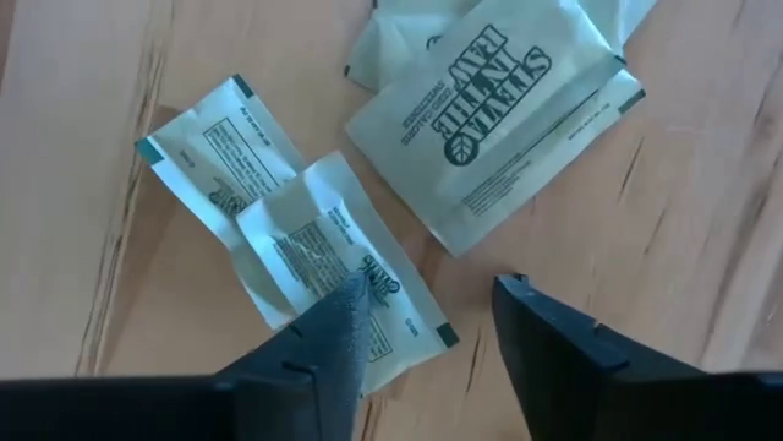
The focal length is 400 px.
> Does moving the larger packet located at (491, 123) leftward, as the camera sees it, eat into the gap between it and the folded packet located at (306, 245)?
Yes.
> If the arm carries something sideways from the larger packet located at (491, 123) to the folded packet located at (306, 245), which direction does it move across the picture, right or left?
Left.
> If the picture loses rows of pixels from its top, does the folded packet located at (306, 245) outlast the larger packet located at (491, 123)?
Yes.
> With a gradient filter shading the upper part of the frame, which of the larger packet located at (491, 123) or the folded packet located at (306, 245) receives heavier shading?
The larger packet.
